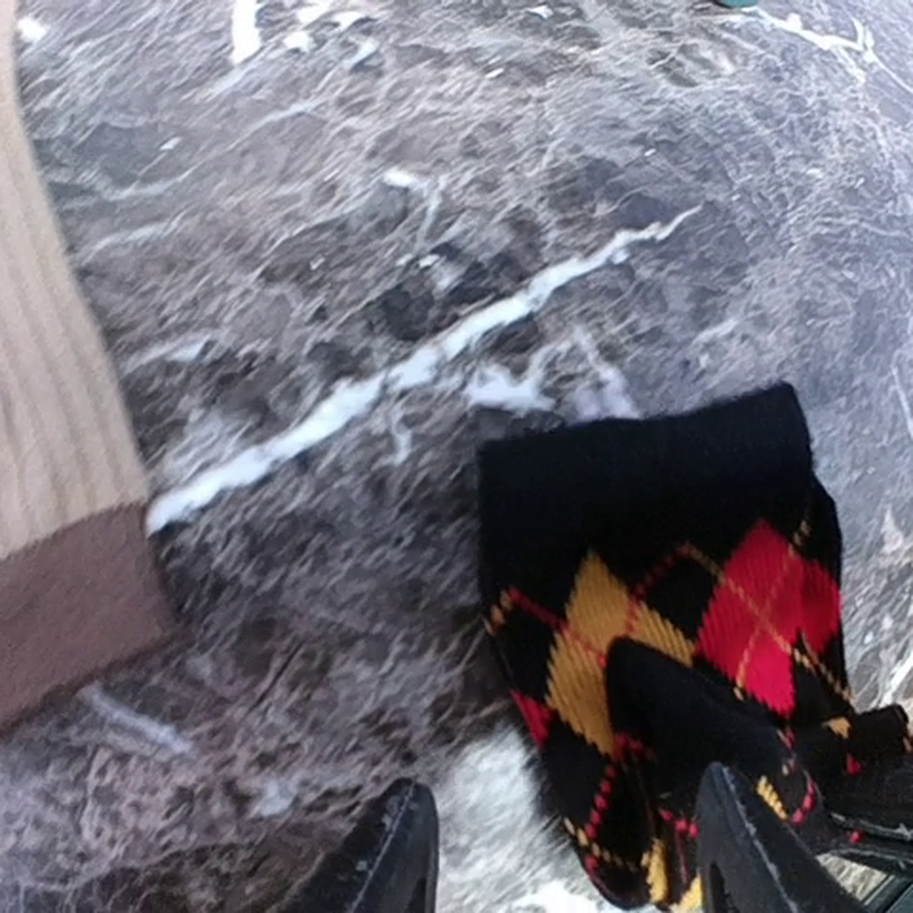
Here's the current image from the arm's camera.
Q1. Always grabbing the leftmost remaining item in view, which of the tan sock at pixel (59, 581) or the argyle sock at pixel (659, 562) gets picked second?
A1. The argyle sock.

Q2. Would denying that the argyle sock at pixel (659, 562) is to the right of the tan sock at pixel (59, 581) be a mistake?
A2. Yes.

Q3. Does `assert z(the tan sock at pixel (59, 581)) >= z(the argyle sock at pixel (659, 562))` pass, with z the distance along the camera's optical axis?
A3. No.

Q4. If someone denied that the argyle sock at pixel (659, 562) is farther from the camera than the tan sock at pixel (59, 581), would they be right or wrong?
A4. Wrong.

